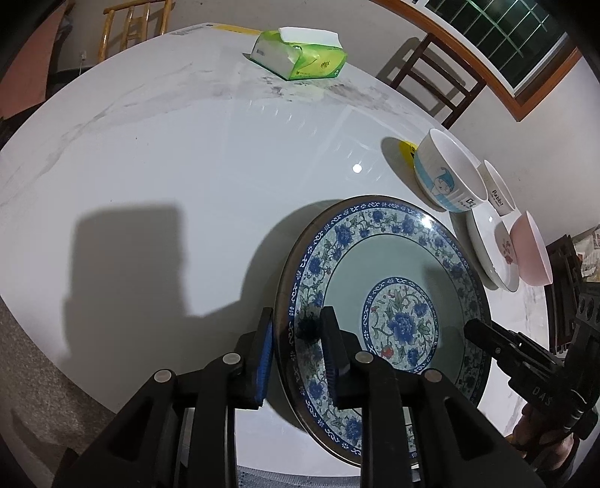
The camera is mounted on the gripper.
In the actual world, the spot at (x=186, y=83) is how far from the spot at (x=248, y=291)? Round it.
Around 27 centimetres, point to point.
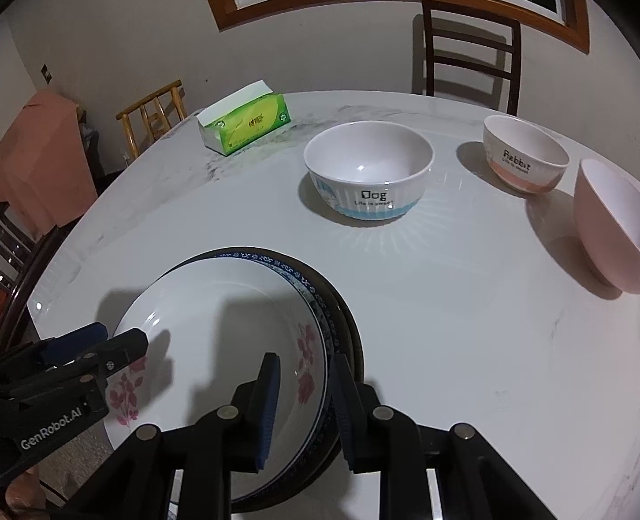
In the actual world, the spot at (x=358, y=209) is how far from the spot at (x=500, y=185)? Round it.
Around 19 centimetres, point to point.
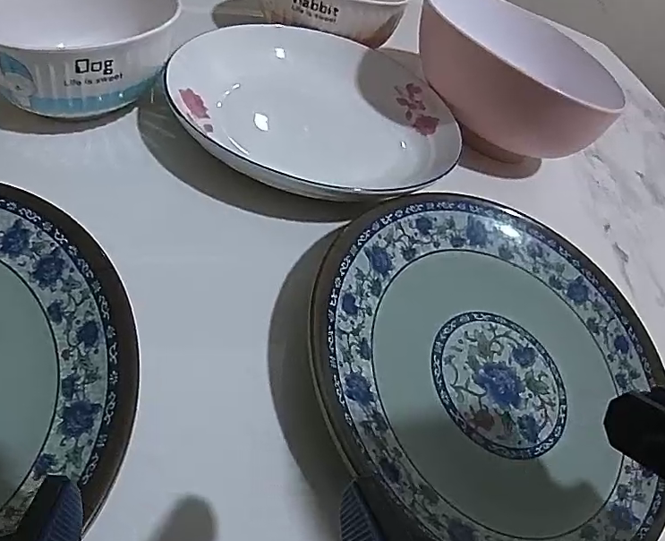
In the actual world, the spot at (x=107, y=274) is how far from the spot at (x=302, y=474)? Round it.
Around 10 centimetres, point to point.
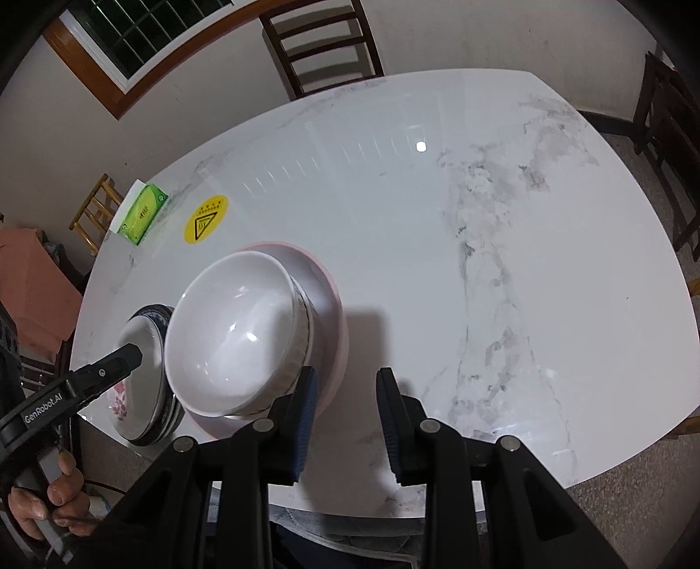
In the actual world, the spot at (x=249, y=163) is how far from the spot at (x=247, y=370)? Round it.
Around 38 centimetres, point to point.
